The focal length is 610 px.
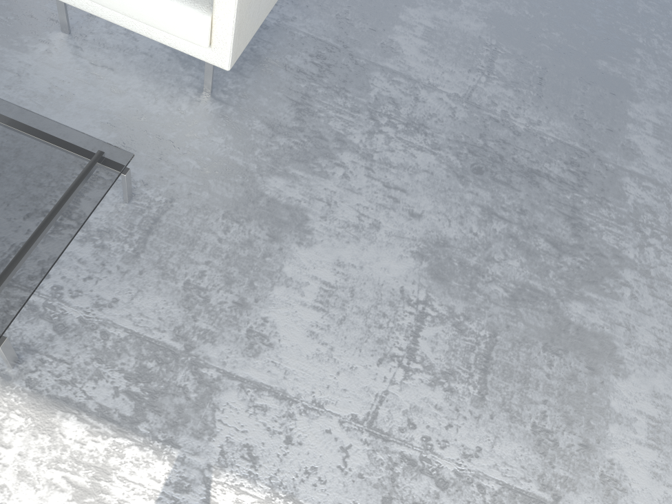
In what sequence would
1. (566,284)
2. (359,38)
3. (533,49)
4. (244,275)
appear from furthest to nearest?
(533,49) > (359,38) > (566,284) > (244,275)

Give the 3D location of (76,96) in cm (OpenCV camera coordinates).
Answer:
(-94, -56, 223)

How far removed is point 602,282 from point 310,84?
1.41 meters

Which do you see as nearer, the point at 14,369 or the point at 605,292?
the point at 14,369

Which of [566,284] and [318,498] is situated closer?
[318,498]

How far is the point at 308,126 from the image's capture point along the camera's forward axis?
241 centimetres

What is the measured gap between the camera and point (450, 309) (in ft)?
6.95

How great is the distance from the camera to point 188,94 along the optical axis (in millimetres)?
2356

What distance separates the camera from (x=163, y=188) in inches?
83.0

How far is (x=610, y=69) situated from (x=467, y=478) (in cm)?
228

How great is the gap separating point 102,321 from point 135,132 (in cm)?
75

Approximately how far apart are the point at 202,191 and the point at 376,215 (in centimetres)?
63

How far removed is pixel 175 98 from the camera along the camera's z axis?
233 cm

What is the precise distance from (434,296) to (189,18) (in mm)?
1273

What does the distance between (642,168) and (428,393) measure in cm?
160

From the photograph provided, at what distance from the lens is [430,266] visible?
7.20 feet

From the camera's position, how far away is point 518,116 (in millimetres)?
2740

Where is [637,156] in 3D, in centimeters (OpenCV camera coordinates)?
(138, -44, 278)

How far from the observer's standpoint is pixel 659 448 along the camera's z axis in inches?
79.5

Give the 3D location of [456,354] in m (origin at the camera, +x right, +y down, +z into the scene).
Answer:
(0.40, 0.34, 2.03)

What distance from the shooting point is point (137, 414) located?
1701 millimetres

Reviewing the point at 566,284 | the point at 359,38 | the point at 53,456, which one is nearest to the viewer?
the point at 53,456

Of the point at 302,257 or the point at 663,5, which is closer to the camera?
the point at 302,257
